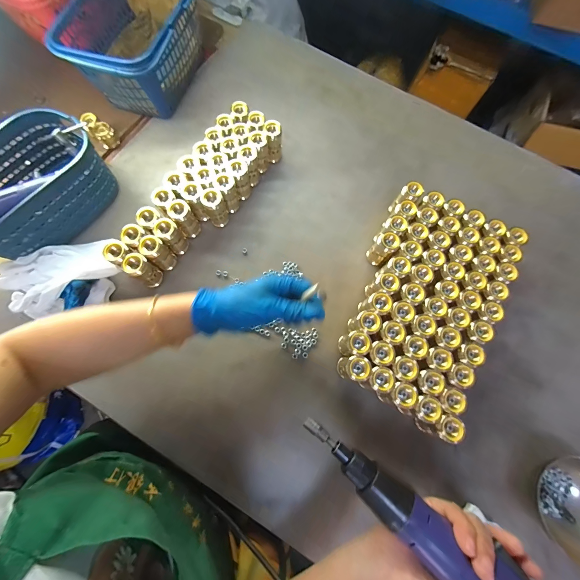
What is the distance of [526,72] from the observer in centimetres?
89.7

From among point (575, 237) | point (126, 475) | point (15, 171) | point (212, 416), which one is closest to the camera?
point (126, 475)

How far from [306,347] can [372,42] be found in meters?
1.39

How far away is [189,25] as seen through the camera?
0.43 meters

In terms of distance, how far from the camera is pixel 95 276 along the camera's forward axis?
0.36 meters

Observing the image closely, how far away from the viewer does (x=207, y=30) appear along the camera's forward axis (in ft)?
1.69

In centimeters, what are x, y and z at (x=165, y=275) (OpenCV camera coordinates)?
(-20.1, -2.4, 41.0)

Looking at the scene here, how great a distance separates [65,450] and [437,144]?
785 millimetres

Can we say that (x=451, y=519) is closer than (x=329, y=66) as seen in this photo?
Yes

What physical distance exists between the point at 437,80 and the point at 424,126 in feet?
2.09

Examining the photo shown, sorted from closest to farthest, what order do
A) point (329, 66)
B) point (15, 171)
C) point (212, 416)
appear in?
point (212, 416) < point (15, 171) < point (329, 66)

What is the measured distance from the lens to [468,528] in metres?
0.20

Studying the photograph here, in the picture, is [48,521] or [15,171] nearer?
[48,521]

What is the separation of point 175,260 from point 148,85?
28.9 cm

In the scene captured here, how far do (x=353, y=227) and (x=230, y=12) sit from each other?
57.6 cm

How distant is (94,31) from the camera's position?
1.469 feet

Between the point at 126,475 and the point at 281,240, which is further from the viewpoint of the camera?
the point at 281,240

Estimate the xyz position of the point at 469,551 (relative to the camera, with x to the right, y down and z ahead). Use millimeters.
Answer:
(134, 195, 189)

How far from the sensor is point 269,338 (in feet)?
1.26

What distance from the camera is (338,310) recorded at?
40.5 centimetres

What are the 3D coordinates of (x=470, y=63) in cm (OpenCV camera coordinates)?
(59.6, -74.9, 84.1)

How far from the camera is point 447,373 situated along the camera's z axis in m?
0.33

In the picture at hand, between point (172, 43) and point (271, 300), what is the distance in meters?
0.46
